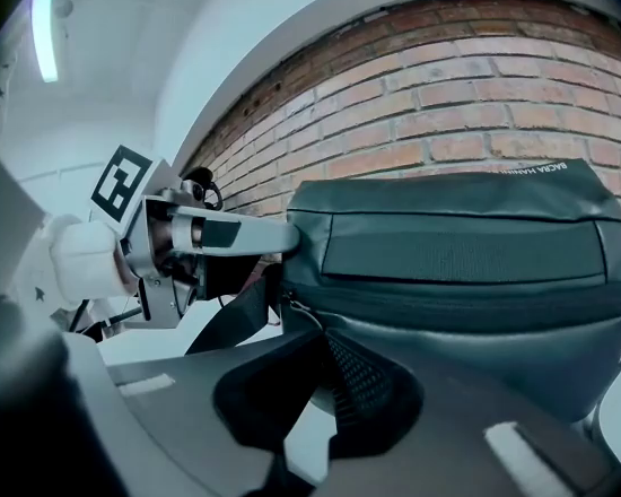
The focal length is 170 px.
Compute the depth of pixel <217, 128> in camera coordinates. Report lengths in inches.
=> 28.9 in
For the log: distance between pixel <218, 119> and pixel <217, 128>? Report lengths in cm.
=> 11.2 cm
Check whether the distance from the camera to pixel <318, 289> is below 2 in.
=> no
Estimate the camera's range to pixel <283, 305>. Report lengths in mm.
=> 140 mm
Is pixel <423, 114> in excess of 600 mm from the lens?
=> no
